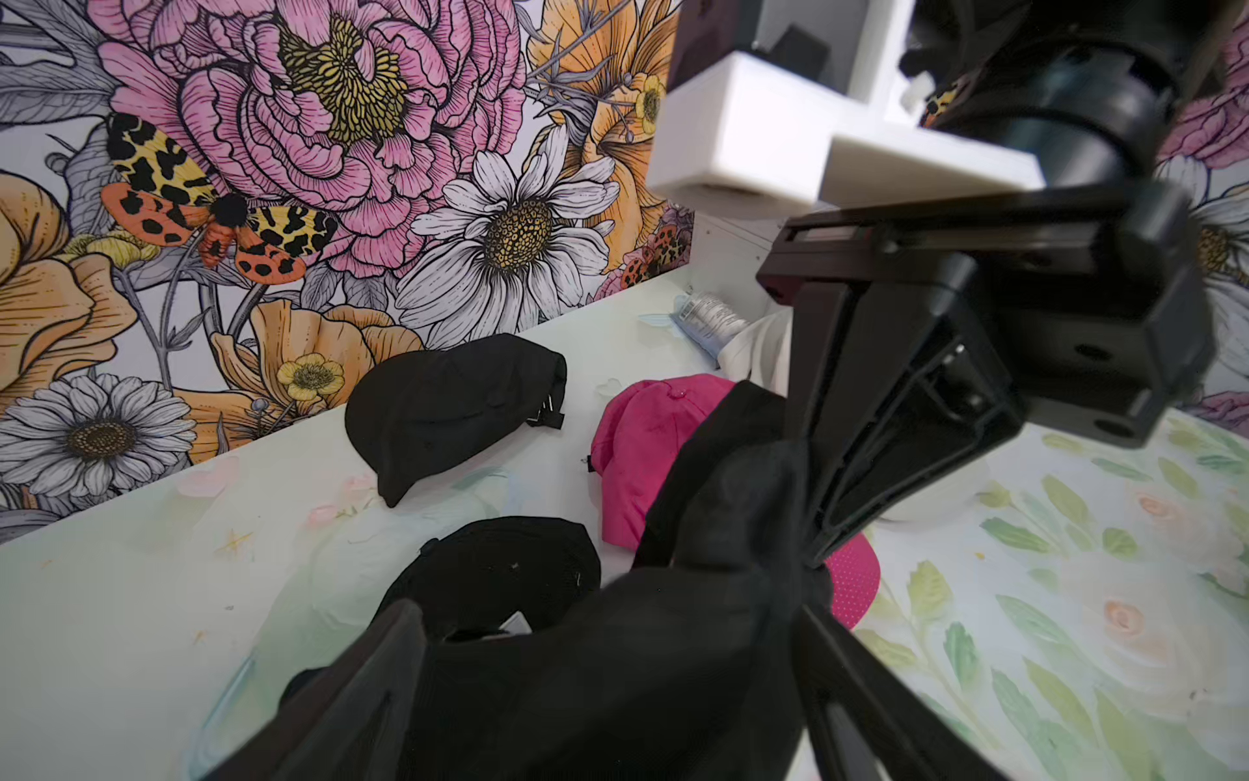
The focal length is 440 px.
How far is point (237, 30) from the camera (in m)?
0.331
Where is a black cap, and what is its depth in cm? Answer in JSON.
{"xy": [436, 405], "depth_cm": 41.2}
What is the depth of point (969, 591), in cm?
35.8
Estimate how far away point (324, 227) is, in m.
0.427
